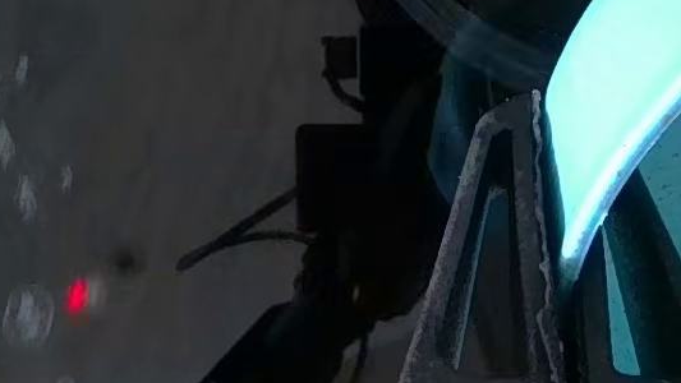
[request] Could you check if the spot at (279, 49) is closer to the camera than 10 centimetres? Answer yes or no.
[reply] No
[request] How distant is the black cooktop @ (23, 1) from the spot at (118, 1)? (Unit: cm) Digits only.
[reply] 2.4
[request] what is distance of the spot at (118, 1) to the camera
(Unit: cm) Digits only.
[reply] 23.5
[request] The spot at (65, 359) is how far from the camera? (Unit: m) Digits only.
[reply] 0.247
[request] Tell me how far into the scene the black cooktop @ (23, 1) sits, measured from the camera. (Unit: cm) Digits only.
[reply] 23.5
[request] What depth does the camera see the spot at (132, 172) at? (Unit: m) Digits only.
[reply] 0.241
